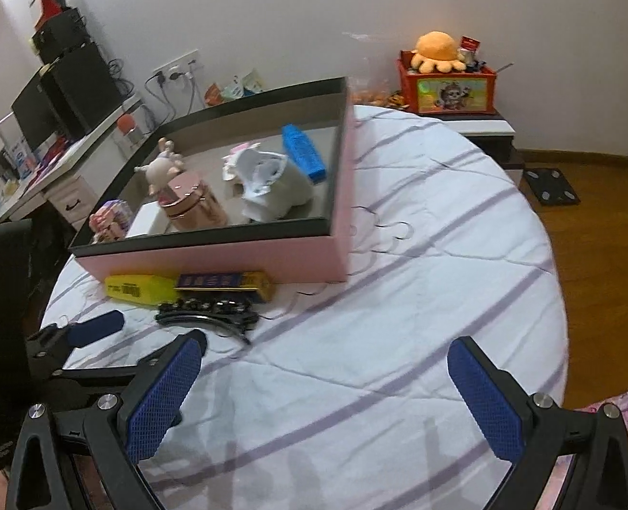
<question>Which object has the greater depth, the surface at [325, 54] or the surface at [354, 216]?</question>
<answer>the surface at [325, 54]</answer>
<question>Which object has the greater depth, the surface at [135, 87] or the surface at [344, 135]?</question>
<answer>the surface at [135, 87]</answer>
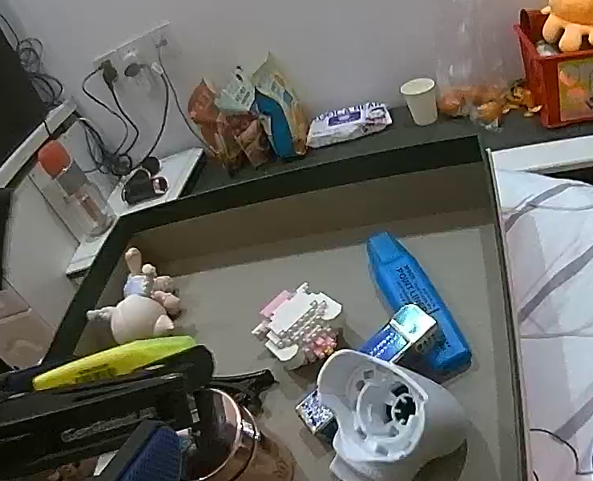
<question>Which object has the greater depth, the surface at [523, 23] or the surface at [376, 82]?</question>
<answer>the surface at [376, 82]</answer>
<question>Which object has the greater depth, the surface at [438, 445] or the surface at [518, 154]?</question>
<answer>the surface at [518, 154]</answer>
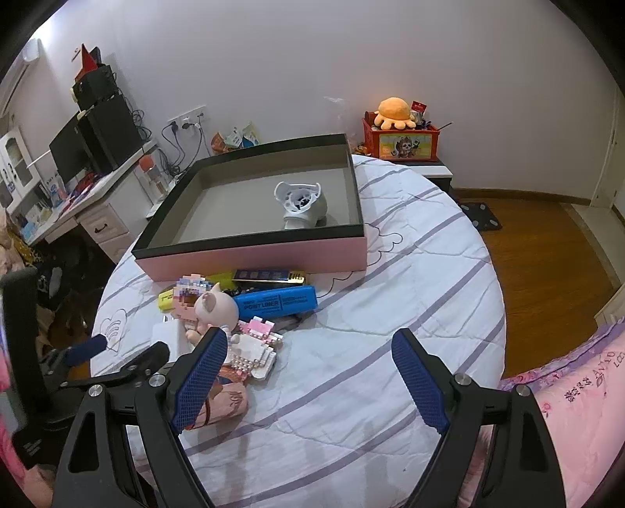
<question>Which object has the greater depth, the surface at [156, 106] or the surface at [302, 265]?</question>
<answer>the surface at [156, 106]</answer>
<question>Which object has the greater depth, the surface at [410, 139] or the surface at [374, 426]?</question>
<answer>the surface at [410, 139]</answer>
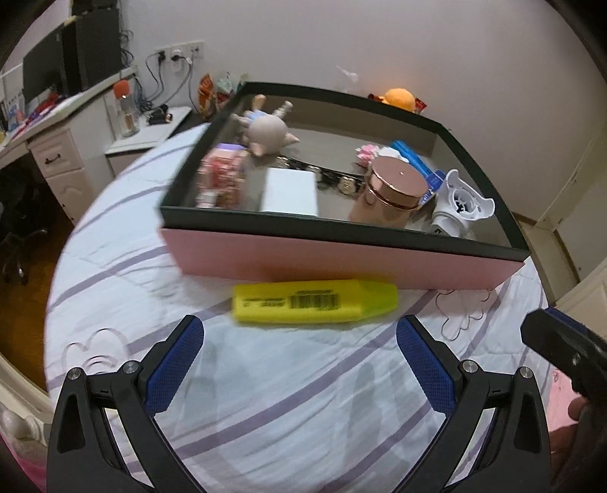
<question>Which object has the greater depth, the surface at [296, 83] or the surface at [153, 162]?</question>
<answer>the surface at [296, 83]</answer>
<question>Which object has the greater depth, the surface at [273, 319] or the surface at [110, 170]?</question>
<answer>the surface at [110, 170]</answer>
